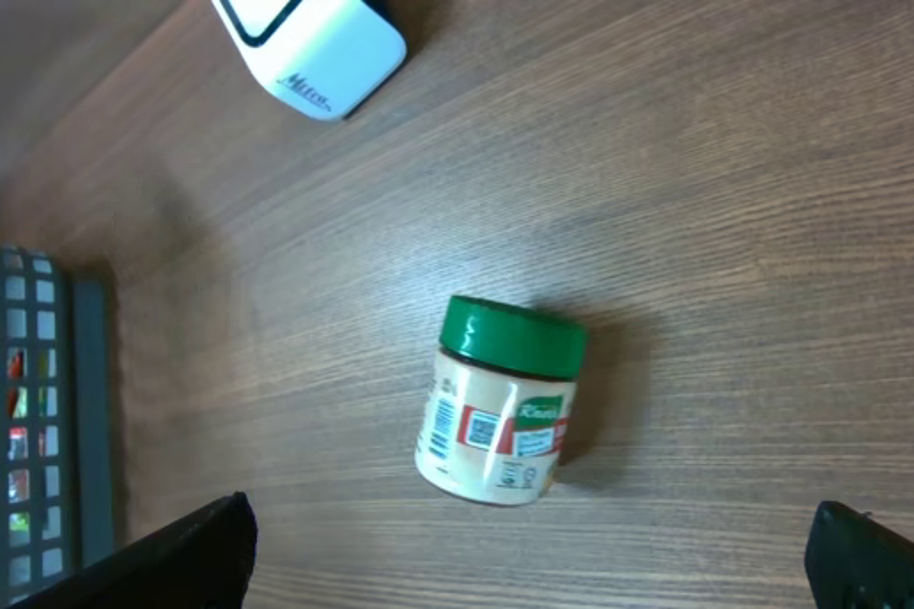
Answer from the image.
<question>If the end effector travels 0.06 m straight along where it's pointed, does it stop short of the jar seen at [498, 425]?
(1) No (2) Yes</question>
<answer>(2)</answer>
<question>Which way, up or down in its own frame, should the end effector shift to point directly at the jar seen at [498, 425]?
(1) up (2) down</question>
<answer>(2)</answer>
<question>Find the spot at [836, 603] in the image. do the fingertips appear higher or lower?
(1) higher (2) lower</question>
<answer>(1)</answer>
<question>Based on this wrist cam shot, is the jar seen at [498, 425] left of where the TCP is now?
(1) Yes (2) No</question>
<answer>(1)</answer>
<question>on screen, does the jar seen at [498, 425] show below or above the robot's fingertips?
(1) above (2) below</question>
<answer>(1)</answer>
